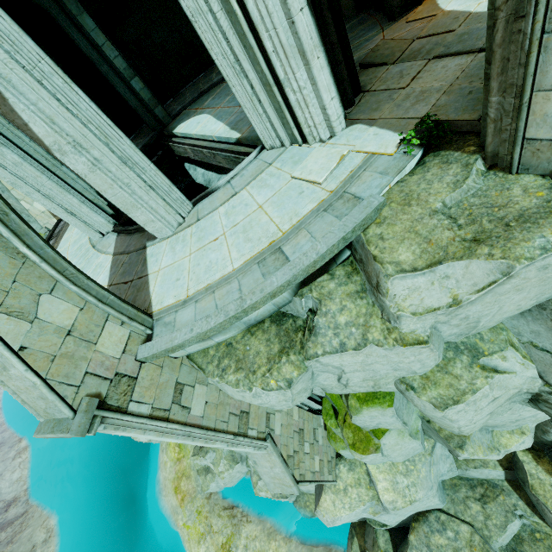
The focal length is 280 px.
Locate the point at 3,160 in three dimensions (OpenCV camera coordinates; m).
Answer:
(-6.41, -2.71, 6.50)

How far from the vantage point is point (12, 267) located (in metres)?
3.36

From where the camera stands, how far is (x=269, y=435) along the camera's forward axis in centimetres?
724

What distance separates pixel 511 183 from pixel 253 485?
1875 cm

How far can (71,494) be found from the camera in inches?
951

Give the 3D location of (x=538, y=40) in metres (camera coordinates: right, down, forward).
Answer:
(2.11, -1.88, 2.21)

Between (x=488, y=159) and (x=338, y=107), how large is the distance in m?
2.68

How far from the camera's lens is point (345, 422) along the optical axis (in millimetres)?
8492

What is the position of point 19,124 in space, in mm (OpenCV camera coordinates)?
(-4082, -2408, 4391)

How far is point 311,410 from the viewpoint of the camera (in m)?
9.84

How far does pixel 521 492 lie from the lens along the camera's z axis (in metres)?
8.82

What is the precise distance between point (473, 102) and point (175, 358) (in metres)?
6.26

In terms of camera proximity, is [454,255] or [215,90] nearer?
[454,255]

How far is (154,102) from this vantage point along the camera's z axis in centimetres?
1164

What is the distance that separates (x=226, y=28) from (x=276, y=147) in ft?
7.19

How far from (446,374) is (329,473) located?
26.9 ft

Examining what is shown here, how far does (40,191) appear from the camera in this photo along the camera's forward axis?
23.7ft

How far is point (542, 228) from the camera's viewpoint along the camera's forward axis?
266cm

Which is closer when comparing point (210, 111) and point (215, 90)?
point (210, 111)

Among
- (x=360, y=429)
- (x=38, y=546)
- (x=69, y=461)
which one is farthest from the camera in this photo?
(x=69, y=461)

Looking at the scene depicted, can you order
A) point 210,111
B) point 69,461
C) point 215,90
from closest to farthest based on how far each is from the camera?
point 210,111, point 215,90, point 69,461

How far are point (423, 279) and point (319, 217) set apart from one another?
1.74 meters

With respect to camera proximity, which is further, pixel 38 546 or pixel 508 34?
pixel 38 546
